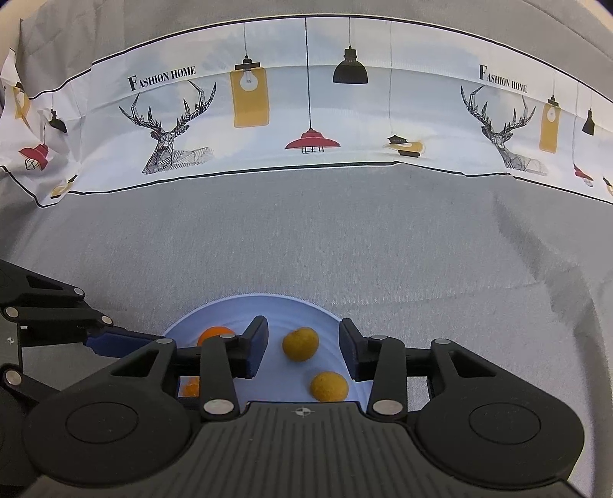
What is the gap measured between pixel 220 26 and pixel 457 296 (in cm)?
50.5

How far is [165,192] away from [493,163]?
1.698 feet

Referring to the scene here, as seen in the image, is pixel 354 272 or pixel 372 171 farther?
pixel 372 171

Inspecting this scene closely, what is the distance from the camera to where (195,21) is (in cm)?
32.5

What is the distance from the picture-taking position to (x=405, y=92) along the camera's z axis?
0.41m

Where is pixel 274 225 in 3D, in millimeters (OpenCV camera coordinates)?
(-31, -34, 317)

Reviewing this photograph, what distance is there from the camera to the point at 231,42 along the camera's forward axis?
14.13 inches

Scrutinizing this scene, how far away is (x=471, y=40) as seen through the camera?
32.4 centimetres

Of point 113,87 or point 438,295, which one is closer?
point 438,295

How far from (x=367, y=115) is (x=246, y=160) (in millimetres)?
221

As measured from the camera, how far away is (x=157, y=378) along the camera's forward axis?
0.211ft

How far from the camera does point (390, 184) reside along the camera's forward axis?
1.147 ft

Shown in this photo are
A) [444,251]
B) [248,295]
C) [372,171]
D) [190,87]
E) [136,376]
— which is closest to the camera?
[136,376]

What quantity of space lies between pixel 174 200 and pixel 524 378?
456mm

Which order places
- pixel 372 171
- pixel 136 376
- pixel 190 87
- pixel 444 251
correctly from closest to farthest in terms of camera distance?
1. pixel 136 376
2. pixel 444 251
3. pixel 372 171
4. pixel 190 87

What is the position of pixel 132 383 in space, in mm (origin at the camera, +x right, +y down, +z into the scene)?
(-44, 33, 59)

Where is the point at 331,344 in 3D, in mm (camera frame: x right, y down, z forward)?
(23, 71, 223)

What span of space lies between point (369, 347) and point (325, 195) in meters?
0.27

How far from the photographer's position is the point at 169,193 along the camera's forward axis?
1.182 feet

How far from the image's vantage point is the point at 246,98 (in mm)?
425

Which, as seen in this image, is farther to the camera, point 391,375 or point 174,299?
point 174,299

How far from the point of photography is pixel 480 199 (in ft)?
1.09

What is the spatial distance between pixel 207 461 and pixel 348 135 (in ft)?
1.49
